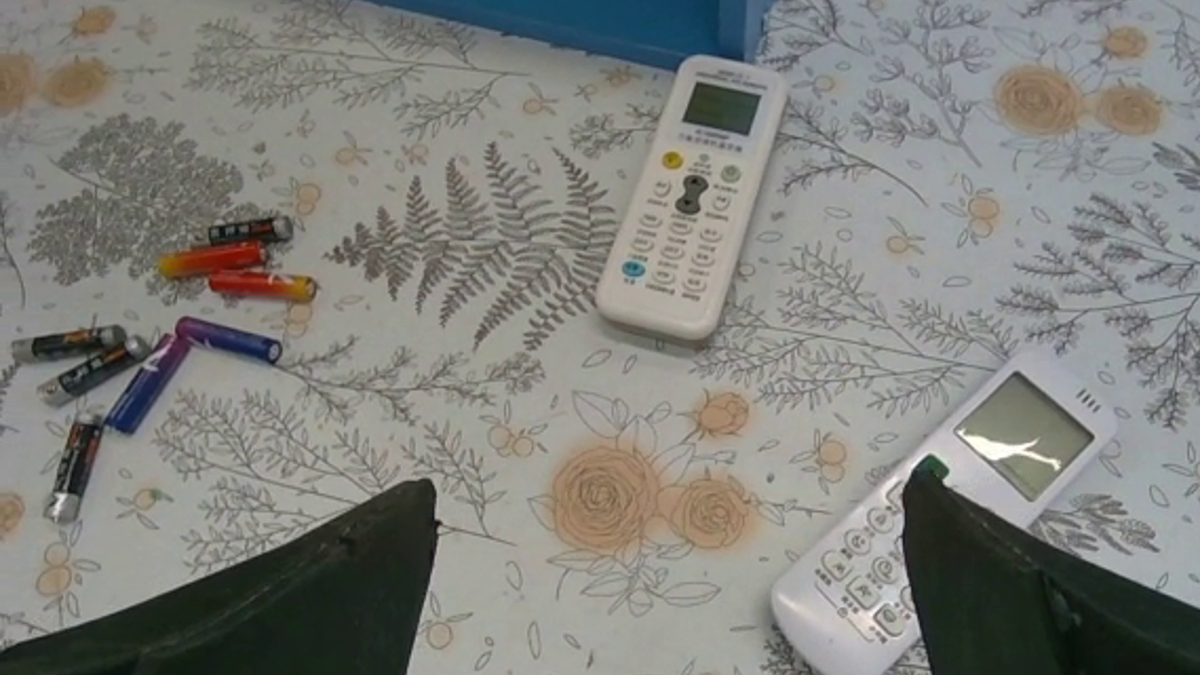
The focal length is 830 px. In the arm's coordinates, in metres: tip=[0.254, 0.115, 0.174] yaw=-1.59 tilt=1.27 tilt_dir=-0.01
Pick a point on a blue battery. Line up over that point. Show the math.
Blue battery: at (214, 336)
Where the gripper would land: (690, 618)
Gap right in the picture: about -0.193 m
Gap up in the picture: about 0.110 m
Picture right, in the arm's axes = (cos(yaw), sin(yaw)) = (cos(-1.59), sin(-1.59)) = (-0.019, -1.000)
Picture up, in the arm's axes = (-sin(yaw), cos(yaw)) = (1.000, -0.019)
Move = gap right * picture right + gap up * picture up = -0.193 * (-0.019, -1.000) + 0.110 * (1.000, -0.019) = (0.114, 0.191) m
New position = tip + move = (0.254, 0.115) + (0.114, 0.191) = (0.368, 0.306) m
Length of the move = sqrt(0.114^2 + 0.191^2) = 0.222 m
Lined up already (within 0.02 m)? 0.222 >= 0.02, so no
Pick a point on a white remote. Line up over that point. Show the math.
White remote: at (682, 235)
Where the gripper would land: (690, 618)
Gap right in the picture: about -0.002 m
Gap up in the picture: about 0.144 m
Picture right, in the arm's axes = (cos(yaw), sin(yaw)) = (cos(-1.59), sin(-1.59)) = (-0.019, -1.000)
Picture up, in the arm's axes = (-sin(yaw), cos(yaw)) = (1.000, -0.019)
Move = gap right * picture right + gap up * picture up = -0.002 * (-0.019, -1.000) + 0.144 * (1.000, -0.019) = (0.144, -0.001) m
New position = tip + move = (0.254, 0.115) + (0.144, -0.001) = (0.398, 0.114) m
Length of the move = sqrt(0.144^2 + (-0.001)^2) = 0.144 m
Lined up already (within 0.02 m)? 0.144 >= 0.02, so no
